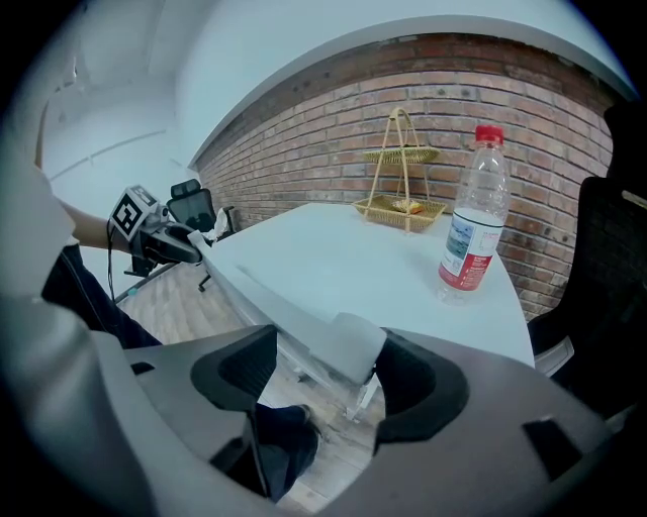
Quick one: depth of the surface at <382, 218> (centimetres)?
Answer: Somewhere near 42.9cm.
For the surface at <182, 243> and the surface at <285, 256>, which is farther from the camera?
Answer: The surface at <285, 256> is farther.
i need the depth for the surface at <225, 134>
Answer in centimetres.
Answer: About 102.8cm from the camera.
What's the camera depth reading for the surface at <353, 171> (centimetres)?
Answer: The surface at <353, 171> sits about 62.9cm away.
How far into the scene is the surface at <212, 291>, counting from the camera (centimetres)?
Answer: I'd say 140.5cm.
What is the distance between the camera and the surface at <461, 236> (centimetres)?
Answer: Close to 14.4cm.
